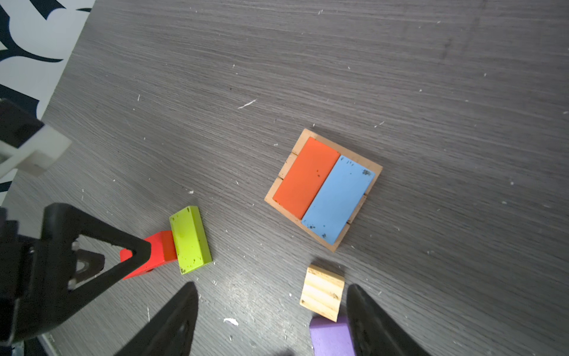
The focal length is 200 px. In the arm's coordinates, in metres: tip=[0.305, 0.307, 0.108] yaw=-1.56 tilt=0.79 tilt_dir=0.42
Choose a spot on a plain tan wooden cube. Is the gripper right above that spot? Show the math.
Plain tan wooden cube: at (323, 293)
Where the gripper would land: (308, 264)
Error right in the image ≈ 0.013 m
Error up in the image ≈ -0.019 m
Image right, in the arm's axes = (cos(yaw), sin(yaw)) = (cos(-1.56), sin(-1.56)) = (0.011, -1.000)
Image up, in the arm's axes = (-sin(yaw), cos(yaw)) = (1.000, 0.011)
Move = error right * image right + error up * image up = 0.013 * (0.011, -1.000) + (-0.019) * (1.000, 0.011) = (-0.019, -0.013) m
Target = tip + move = (0.305, 0.307) + (-0.019, -0.013) = (0.286, 0.294) m
Length of the move = sqrt((-0.019)^2 + (-0.013)^2) = 0.023 m
Lined up (within 0.02 m)? 0.023 >= 0.02, so no
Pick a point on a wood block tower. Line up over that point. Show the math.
Wood block tower: at (287, 166)
Where the gripper would land: (308, 264)
Error right in the image ≈ -0.013 m
Error up in the image ≈ 0.081 m
Image right, in the arm's axes = (cos(yaw), sin(yaw)) = (cos(-1.56), sin(-1.56)) = (0.011, -1.000)
Image up, in the arm's axes = (-sin(yaw), cos(yaw)) = (1.000, 0.011)
Move = error right * image right + error up * image up = -0.013 * (0.011, -1.000) + 0.081 * (1.000, 0.011) = (0.081, 0.014) m
Target = tip + move = (0.305, 0.307) + (0.081, 0.014) = (0.386, 0.321) m
Length of the move = sqrt(0.081^2 + 0.014^2) = 0.082 m
Already lined up (within 0.02 m)? 0.082 >= 0.02, so no
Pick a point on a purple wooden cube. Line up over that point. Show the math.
Purple wooden cube: at (329, 339)
Where the gripper would land: (308, 264)
Error right in the image ≈ 0.015 m
Error up in the image ≈ -0.048 m
Image right, in the arm's axes = (cos(yaw), sin(yaw)) = (cos(-1.56), sin(-1.56)) = (0.011, -1.000)
Image up, in the arm's axes = (-sin(yaw), cos(yaw)) = (1.000, 0.011)
Move = error right * image right + error up * image up = 0.015 * (0.011, -1.000) + (-0.048) * (1.000, 0.011) = (-0.048, -0.016) m
Target = tip + move = (0.305, 0.307) + (-0.048, -0.016) = (0.257, 0.291) m
Length of the move = sqrt((-0.048)^2 + (-0.016)^2) = 0.051 m
Already lined up (within 0.02 m)? 0.051 >= 0.02, so no
